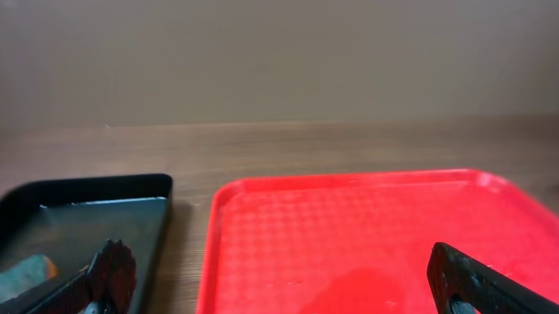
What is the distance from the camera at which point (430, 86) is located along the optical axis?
0.616 m

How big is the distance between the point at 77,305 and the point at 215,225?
274 millimetres

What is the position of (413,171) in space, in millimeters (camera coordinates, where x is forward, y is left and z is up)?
(459, -209, -22)

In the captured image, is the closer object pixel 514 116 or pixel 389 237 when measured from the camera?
pixel 389 237

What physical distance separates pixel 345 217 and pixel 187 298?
197 millimetres

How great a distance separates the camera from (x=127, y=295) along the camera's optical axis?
93mm

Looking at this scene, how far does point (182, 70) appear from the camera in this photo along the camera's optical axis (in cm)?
54.9

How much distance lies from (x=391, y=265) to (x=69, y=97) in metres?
0.610

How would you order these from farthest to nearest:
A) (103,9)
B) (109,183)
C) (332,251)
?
1. (103,9)
2. (109,183)
3. (332,251)

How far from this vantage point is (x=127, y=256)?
9.3cm

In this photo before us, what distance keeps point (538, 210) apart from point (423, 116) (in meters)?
0.324

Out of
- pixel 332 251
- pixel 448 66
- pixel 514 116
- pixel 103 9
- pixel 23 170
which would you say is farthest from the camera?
pixel 514 116

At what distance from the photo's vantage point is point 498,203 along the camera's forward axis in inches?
15.41

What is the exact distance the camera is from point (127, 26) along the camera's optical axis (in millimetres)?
501

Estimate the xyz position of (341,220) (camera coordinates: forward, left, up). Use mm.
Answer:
(359, -75, -77)

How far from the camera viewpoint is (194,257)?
1.015 ft

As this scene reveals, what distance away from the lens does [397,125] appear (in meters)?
0.612

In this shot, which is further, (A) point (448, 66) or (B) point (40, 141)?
(A) point (448, 66)

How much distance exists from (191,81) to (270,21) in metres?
0.183

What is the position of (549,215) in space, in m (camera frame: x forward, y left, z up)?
(0.359, -0.332, -0.073)

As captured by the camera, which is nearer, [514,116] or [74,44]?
[74,44]

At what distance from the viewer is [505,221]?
360 millimetres

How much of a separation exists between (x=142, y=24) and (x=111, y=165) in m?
0.245
